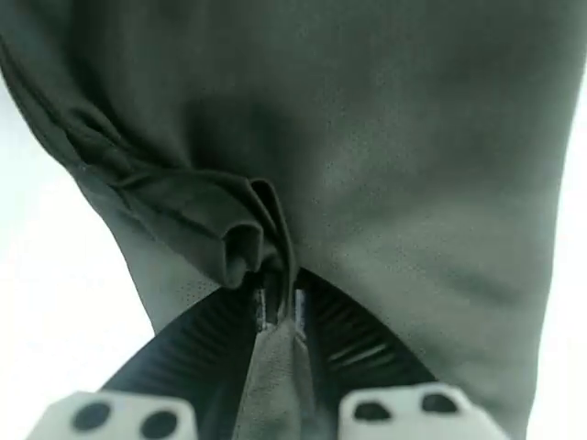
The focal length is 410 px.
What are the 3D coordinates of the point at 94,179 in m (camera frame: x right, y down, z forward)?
(-0.062, -0.012, 0.125)

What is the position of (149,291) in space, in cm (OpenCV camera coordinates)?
(-5.5, 2.6, 15.0)

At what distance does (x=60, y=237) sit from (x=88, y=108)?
0.176 feet

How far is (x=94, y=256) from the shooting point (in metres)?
0.15

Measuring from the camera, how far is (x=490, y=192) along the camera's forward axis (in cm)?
12.1

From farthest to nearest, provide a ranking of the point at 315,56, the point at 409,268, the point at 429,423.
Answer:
1. the point at 409,268
2. the point at 315,56
3. the point at 429,423

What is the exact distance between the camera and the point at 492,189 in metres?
0.12

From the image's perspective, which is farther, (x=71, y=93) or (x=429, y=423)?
(x=71, y=93)

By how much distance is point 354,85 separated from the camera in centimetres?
11.3

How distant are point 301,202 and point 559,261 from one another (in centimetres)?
8.3

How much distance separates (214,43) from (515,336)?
132 mm

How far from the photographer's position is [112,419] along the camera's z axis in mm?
70

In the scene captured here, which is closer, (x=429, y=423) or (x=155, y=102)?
(x=429, y=423)

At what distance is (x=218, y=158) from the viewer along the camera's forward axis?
0.13 metres

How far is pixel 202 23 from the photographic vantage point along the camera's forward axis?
0.11 meters

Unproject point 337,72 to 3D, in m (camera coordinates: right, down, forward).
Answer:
(0.010, -0.040, 0.112)

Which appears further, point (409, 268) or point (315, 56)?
point (409, 268)

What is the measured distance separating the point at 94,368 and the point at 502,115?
184mm

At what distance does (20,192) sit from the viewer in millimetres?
141

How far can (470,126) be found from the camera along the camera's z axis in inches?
4.47

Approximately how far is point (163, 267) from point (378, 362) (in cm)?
8.6

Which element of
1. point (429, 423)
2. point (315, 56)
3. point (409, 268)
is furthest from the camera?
point (409, 268)

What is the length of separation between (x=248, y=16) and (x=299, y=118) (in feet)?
0.10
